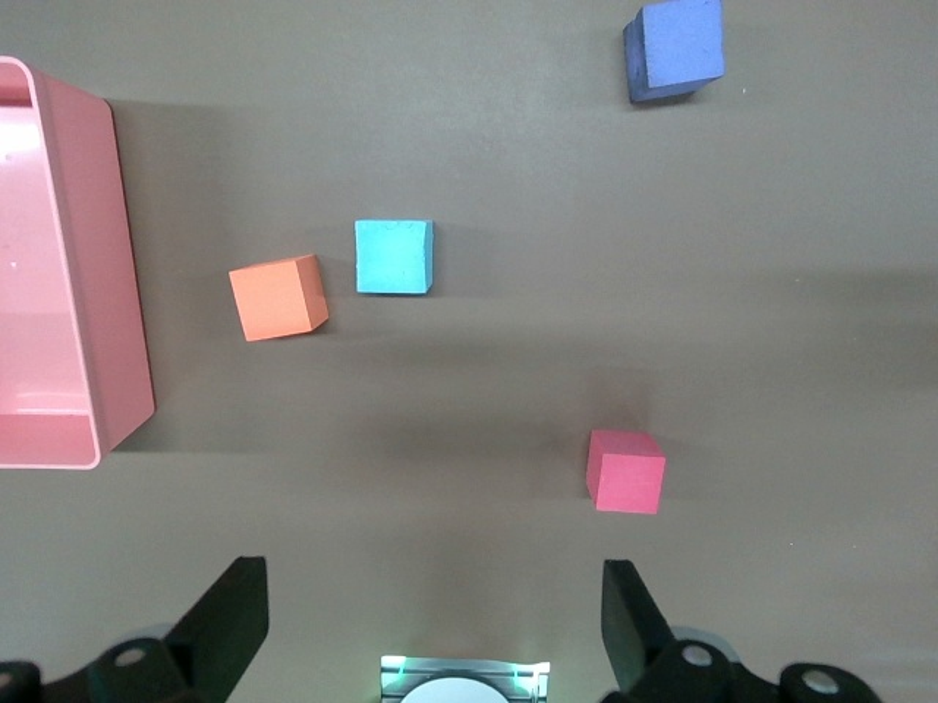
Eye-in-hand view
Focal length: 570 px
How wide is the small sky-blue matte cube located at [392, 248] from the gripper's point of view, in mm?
Approximately 62 millimetres.
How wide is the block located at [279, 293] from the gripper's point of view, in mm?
Approximately 77 millimetres.
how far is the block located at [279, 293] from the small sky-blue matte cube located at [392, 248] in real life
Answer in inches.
Approximately 4.1 inches.
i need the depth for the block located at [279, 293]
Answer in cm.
Approximately 48.3 centimetres.
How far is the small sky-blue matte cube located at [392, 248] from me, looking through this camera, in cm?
Approximately 47.0 centimetres.
